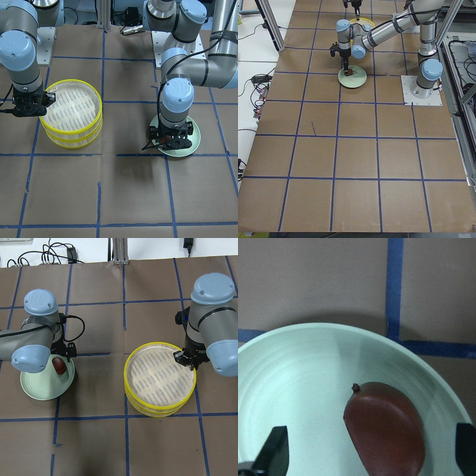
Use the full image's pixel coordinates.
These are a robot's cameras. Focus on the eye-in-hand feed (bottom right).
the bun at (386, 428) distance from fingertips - 1.0 centimetres
